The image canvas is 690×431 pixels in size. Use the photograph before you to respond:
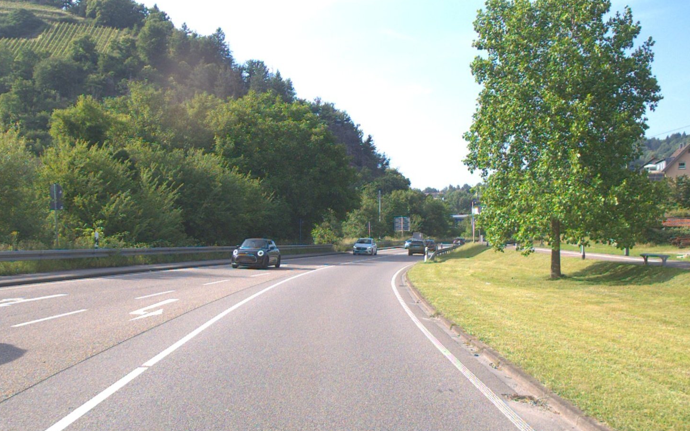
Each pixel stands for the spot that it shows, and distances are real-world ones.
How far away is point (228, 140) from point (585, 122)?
111ft

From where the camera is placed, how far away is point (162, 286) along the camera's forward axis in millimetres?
22585

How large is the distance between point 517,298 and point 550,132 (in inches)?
422

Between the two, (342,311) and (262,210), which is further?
(262,210)

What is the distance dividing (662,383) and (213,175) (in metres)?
41.4

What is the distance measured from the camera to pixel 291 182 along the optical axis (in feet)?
210

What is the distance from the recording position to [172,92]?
61.7m

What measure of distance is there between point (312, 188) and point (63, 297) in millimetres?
48085

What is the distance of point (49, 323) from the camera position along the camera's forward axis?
12.9m

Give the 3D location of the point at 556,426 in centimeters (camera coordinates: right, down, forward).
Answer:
(177, 168, 644)

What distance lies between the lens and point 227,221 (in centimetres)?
4890

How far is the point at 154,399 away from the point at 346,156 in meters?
62.6

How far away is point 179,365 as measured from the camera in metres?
9.01

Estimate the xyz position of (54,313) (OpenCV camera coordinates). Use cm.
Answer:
(-551, 177, 1436)

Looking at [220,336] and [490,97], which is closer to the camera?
[220,336]

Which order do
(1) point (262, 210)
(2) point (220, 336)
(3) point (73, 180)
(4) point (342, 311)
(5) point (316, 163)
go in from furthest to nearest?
1. (5) point (316, 163)
2. (1) point (262, 210)
3. (3) point (73, 180)
4. (4) point (342, 311)
5. (2) point (220, 336)

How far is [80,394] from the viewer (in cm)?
719

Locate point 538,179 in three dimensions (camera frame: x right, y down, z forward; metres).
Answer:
(7.68, -1.36, 30.76)

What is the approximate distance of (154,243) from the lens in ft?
126

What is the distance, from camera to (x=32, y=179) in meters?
31.0

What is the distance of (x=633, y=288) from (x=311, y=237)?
4599 centimetres

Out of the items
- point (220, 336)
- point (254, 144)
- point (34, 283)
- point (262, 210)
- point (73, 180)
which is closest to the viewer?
point (220, 336)

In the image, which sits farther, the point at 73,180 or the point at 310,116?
the point at 310,116
